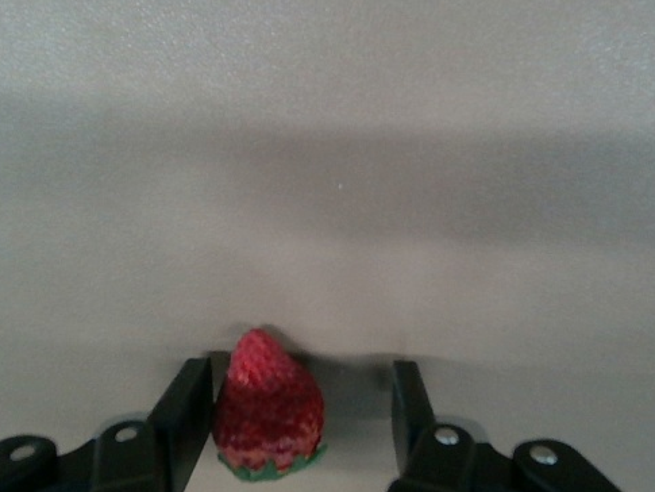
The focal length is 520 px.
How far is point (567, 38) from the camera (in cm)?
13.6
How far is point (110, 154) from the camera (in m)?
0.145
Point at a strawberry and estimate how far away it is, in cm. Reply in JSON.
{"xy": [269, 421], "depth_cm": 13.5}
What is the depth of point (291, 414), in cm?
13.6
